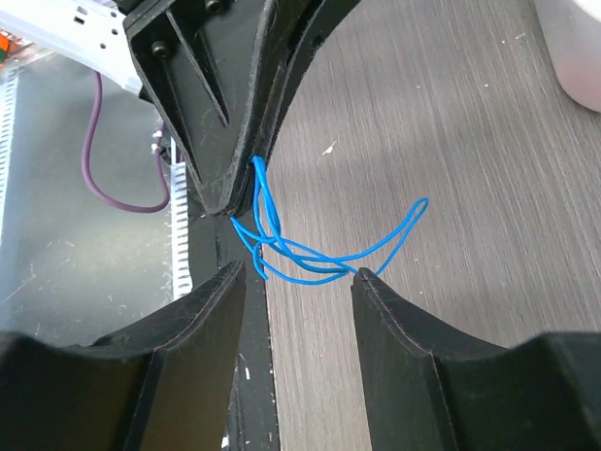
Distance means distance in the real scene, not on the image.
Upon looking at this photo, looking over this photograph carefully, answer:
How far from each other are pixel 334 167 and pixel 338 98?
9.2cm

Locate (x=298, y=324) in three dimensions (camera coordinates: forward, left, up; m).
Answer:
(0.424, 0.002, -0.110)

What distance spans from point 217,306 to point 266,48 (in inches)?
3.66

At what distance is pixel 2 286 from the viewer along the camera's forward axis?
59.6 centimetres

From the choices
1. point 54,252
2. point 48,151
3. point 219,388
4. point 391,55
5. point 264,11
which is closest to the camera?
point 219,388

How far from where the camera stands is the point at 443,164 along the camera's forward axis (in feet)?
1.349

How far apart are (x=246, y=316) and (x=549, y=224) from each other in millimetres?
334

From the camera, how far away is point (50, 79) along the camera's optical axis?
2.227ft

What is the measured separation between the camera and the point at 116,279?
1.718ft

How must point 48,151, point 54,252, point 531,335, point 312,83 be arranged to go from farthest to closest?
1. point 48,151
2. point 54,252
3. point 312,83
4. point 531,335

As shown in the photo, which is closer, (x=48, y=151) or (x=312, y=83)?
(x=312, y=83)

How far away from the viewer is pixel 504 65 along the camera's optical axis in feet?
1.356

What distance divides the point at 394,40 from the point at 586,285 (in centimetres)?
34.2

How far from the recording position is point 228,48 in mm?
149

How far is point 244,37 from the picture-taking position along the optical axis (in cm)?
14.5

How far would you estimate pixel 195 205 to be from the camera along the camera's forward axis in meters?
0.505

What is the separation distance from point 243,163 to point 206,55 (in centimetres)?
4.7

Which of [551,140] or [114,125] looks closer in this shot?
[551,140]

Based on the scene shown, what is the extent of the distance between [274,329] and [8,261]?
1.551 ft

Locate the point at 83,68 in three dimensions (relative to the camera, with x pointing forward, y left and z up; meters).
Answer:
(0.654, 0.373, 0.270)

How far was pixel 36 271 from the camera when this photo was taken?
57.9 centimetres

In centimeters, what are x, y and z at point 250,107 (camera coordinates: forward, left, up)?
(14.2, 1.9, 4.4)

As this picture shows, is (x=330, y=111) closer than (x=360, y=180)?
No
